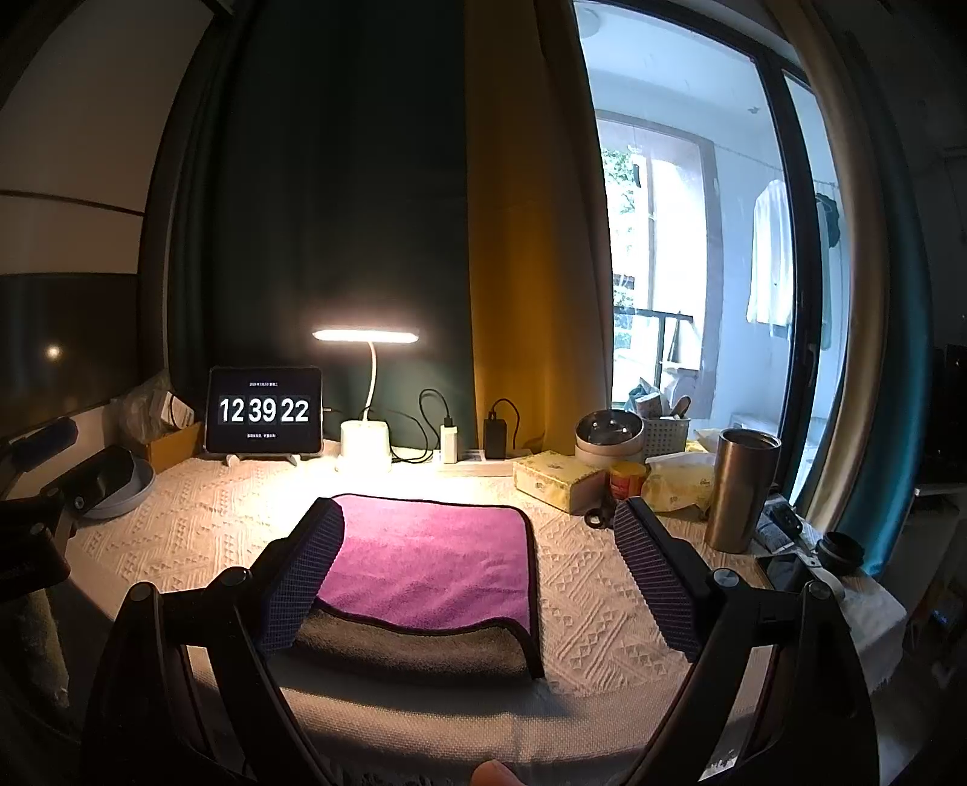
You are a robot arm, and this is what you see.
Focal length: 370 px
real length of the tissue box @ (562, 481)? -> about 0.147 metres
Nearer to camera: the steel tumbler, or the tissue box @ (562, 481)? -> the steel tumbler
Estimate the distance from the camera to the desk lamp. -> about 0.658 metres
